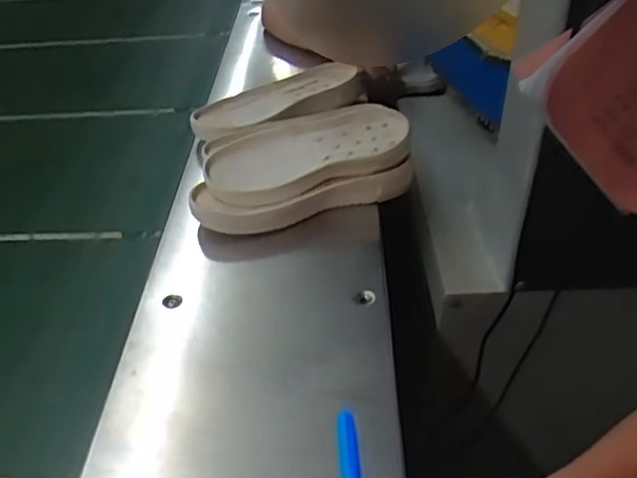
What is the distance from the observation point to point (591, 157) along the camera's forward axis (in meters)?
0.497

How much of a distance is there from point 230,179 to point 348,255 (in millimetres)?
148

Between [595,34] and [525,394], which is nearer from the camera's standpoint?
[595,34]

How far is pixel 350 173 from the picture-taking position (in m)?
0.674

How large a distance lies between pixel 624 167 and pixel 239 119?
45.5cm

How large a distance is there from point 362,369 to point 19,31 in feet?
3.719

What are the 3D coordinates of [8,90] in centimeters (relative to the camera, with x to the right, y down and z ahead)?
(-62.8, -30.0, 122.1)

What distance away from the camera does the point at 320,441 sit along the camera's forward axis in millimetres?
465

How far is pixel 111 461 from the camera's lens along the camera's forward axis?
17.86 inches

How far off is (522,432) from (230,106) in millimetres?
536

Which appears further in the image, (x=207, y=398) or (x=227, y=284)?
(x=227, y=284)

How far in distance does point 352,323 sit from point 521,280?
0.189 meters

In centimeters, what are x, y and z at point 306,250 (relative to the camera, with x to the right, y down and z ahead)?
(-1.3, 1.3, 66.3)

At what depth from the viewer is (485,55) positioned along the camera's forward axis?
0.772m

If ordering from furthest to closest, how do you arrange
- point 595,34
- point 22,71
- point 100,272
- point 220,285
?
point 22,71, point 100,272, point 220,285, point 595,34

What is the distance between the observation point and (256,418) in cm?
48.3

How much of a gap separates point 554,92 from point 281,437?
324 mm

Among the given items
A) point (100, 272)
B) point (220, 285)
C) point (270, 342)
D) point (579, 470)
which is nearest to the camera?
point (579, 470)

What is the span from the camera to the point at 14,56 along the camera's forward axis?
1.113m

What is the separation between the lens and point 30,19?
1.212 m

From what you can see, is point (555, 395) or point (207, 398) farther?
point (555, 395)

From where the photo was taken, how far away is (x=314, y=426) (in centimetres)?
47.6

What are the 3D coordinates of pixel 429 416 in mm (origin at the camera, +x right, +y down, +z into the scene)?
(120, 193, 682)
